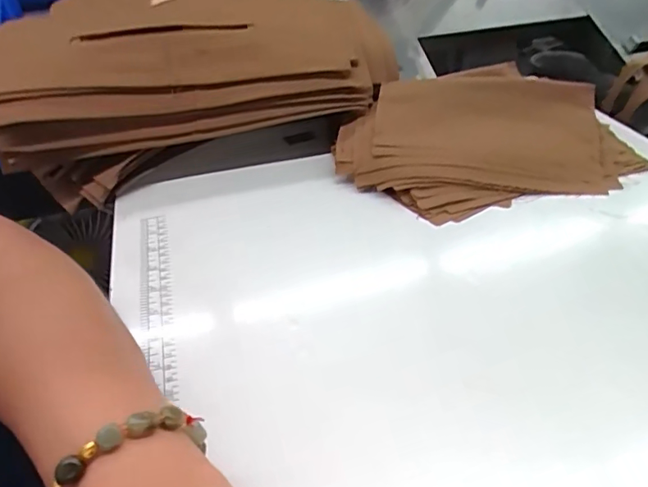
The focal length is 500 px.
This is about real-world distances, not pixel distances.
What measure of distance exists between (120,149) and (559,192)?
402 mm

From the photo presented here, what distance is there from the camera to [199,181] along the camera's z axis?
0.509 meters

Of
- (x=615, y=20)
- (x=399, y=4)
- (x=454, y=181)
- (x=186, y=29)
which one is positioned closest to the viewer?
(x=454, y=181)

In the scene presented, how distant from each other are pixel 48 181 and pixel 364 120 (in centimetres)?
31.3

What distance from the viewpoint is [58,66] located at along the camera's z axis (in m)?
0.523

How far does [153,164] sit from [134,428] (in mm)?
333

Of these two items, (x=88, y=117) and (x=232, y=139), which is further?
(x=232, y=139)

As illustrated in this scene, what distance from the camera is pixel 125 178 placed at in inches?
18.94

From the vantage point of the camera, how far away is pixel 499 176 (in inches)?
17.80

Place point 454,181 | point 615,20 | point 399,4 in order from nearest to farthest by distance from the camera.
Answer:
1. point 454,181
2. point 399,4
3. point 615,20

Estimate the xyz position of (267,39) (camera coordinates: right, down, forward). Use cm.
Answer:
(-5.9, -21.3, 53.1)

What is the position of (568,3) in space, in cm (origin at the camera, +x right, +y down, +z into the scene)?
(47.7, -46.7, 101.1)

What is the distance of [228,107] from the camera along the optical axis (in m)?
0.485

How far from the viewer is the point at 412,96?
20.29 inches

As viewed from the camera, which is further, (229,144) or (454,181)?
(229,144)

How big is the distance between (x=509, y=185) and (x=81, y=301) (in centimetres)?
35.7

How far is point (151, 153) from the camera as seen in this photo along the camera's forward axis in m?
0.481

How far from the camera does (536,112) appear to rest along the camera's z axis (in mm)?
484

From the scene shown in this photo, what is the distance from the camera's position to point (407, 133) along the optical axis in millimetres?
476

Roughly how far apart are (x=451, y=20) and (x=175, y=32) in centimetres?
68.3

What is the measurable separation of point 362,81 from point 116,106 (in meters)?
0.242

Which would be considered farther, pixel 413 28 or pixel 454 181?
pixel 413 28

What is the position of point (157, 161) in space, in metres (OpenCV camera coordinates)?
(-0.162, -0.080, 0.487)
